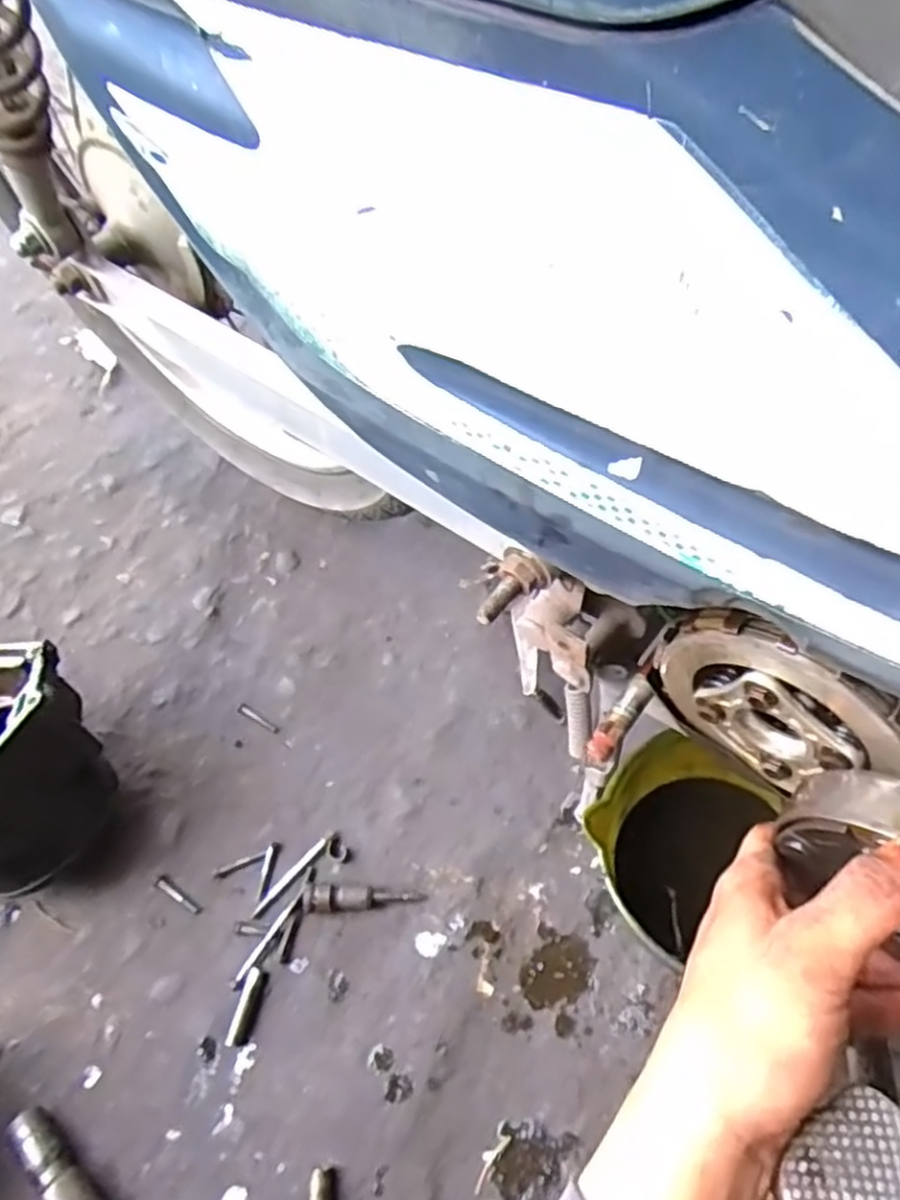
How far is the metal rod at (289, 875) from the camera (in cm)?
57.9
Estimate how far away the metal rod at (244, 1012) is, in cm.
53.6
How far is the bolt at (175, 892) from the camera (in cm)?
58.5
